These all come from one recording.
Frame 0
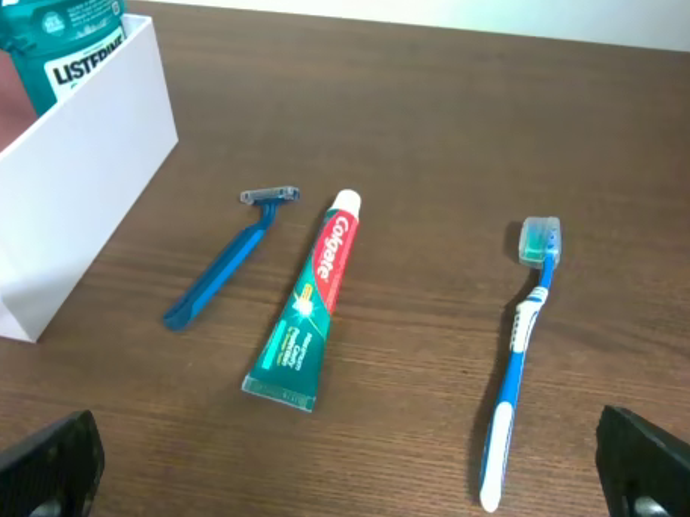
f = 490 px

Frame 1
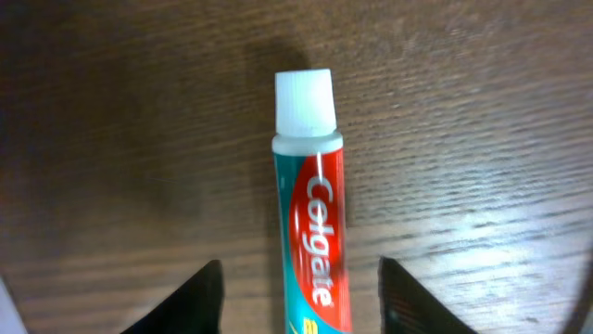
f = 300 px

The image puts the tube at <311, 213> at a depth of 0.09 meters.
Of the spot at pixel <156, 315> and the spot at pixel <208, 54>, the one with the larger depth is the spot at pixel <208, 54>.
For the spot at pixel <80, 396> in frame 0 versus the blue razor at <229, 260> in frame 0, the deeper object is the blue razor at <229, 260> in frame 0.
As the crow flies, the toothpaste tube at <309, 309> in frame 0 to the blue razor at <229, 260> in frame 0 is 0.06 meters.
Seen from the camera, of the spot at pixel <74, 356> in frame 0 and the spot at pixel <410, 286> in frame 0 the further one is the spot at pixel <410, 286> in frame 0.
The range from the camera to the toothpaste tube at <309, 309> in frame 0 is 0.26 meters.
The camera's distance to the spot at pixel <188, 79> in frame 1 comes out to 0.11 meters.
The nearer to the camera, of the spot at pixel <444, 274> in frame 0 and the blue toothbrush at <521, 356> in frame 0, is the blue toothbrush at <521, 356> in frame 0.
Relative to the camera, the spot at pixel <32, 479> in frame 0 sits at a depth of 0.07 meters.
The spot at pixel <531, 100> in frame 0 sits 0.45 meters from the camera.
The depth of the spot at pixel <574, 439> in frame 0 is 0.23 meters.
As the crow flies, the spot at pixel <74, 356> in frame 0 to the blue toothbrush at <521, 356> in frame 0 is 0.23 meters.
